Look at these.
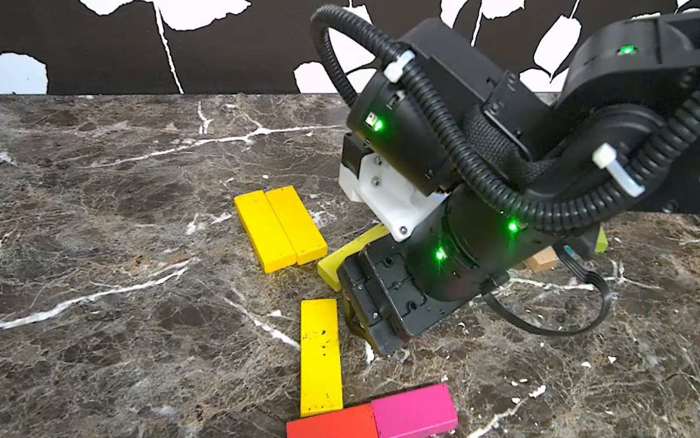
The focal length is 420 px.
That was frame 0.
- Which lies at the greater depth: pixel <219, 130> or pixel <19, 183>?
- pixel <219, 130>
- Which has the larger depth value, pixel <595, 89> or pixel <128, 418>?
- pixel <128, 418>
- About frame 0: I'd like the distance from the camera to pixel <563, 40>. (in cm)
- 68.1 centimetres
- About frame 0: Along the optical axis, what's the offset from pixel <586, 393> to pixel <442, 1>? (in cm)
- 28.5 centimetres
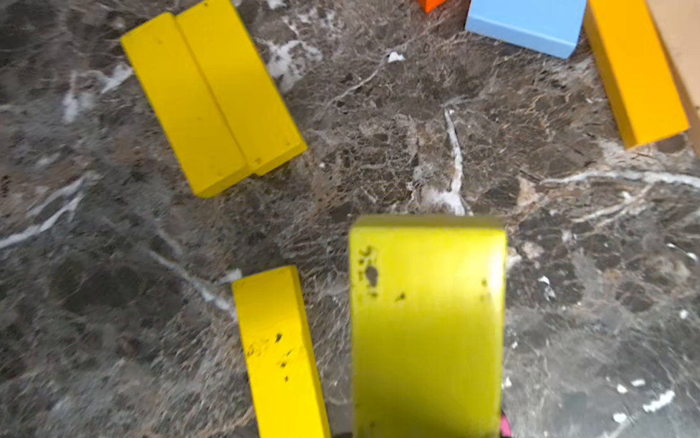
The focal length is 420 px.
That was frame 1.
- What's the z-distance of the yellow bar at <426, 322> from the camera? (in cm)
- 7.5 centimetres
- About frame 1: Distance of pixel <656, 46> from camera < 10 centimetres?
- no
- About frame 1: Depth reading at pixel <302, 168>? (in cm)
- 23.5 centimetres
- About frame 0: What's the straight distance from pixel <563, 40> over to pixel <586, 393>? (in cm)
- 58.3 centimetres
